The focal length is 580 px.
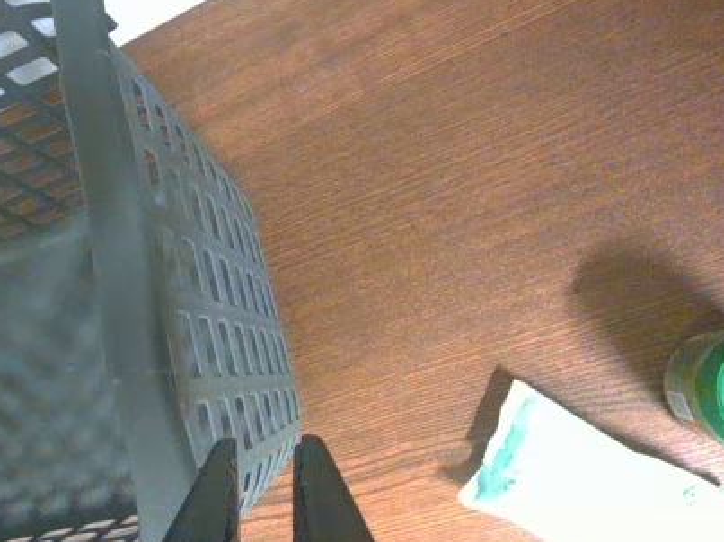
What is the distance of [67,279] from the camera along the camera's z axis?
44.4 centimetres

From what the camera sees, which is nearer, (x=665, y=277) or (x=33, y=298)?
(x=665, y=277)

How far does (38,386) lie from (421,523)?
1.007ft

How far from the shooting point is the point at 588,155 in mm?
411

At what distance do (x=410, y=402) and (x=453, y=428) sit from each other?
32 millimetres

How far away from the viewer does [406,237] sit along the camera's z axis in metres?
0.426

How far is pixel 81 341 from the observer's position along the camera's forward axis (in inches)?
17.12

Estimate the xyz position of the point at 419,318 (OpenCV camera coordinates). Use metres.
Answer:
(0.038, 0.033, 0.417)

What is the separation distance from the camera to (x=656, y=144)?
0.405 m

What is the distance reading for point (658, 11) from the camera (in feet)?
1.364

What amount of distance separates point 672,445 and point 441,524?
5.82 inches

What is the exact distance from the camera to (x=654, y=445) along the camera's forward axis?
0.383 metres

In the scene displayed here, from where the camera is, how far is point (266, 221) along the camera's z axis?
1.465 ft

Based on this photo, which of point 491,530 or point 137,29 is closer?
point 491,530

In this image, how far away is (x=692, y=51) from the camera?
40.8 cm

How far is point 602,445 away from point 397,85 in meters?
0.277

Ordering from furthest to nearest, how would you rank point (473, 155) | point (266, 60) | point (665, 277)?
1. point (266, 60)
2. point (473, 155)
3. point (665, 277)

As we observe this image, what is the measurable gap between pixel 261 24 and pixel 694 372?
388 mm

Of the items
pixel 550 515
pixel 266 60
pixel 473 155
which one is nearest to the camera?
pixel 550 515

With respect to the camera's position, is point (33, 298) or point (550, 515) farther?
point (33, 298)

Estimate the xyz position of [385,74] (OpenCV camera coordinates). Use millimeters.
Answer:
(16, -150, 445)

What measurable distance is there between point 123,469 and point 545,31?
1.450 ft

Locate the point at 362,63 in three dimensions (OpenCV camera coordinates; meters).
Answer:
(-0.001, -0.160, 0.450)
